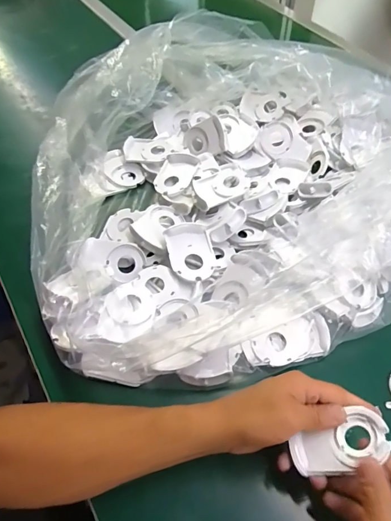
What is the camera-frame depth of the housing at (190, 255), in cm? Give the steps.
Edge pixels: (183, 223), (197, 280)
Real size across the line of sight ~ 7.6 cm
Size in the image = sqrt((197 - 183)**2 + (280 - 223)**2) = 59 px
Focal length ~ 390 px
Distance from the camera = focal length * real size / size in the image = 390 * 7.6 / 59 = 50.2 cm
